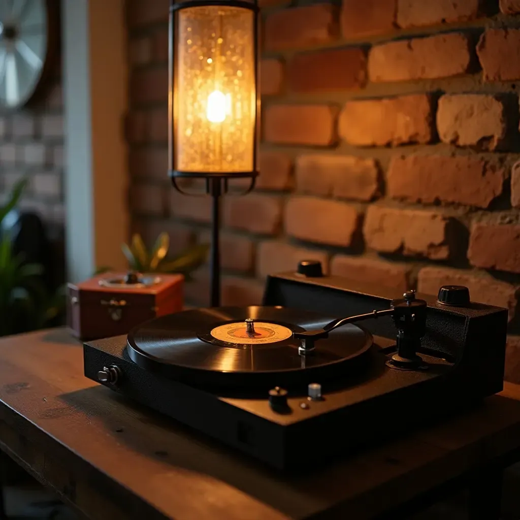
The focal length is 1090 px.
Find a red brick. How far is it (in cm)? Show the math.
Position in the image: (445, 179)
Endpoints: (386, 176), (502, 182)
Size in pixels = √((502 − 386)² + (182 − 176)²) = 116 px
Actual size ≈ 17.2 cm
Depth = focal length × actual size ÷ size in pixels = 1090 × 17.2 ÷ 116 = 161.6 cm
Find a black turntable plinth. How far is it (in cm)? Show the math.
Position in the image: (311, 365)
Endpoints: (87, 375), (501, 353)
Size in pixels = √((501 − 87)² + (375 − 353)²) = 415 px
Actual size ≈ 50.8 cm
Depth = focal length × actual size ÷ size in pixels = 1090 × 50.8 ÷ 415 = 133.4 cm
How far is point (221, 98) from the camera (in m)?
1.650
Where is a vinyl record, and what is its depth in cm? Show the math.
Position in the image: (244, 350)
Endpoints: (129, 346), (368, 348)
Size in pixels = √((368 − 129)² + (348 − 346)²) = 239 px
Actual size ≈ 29.6 cm
Depth = focal length × actual size ÷ size in pixels = 1090 × 29.6 ÷ 239 = 135.0 cm
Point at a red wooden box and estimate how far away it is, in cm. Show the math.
Position in the image: (120, 303)
Endpoints: (68, 315), (182, 289)
Size in pixels = √((182 − 68)² + (315 − 289)²) = 117 px
Actual size ≈ 18.0 cm
Depth = focal length × actual size ÷ size in pixels = 1090 × 18.0 ÷ 117 = 167.7 cm
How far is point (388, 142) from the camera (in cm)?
168.1
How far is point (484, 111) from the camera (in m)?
1.544
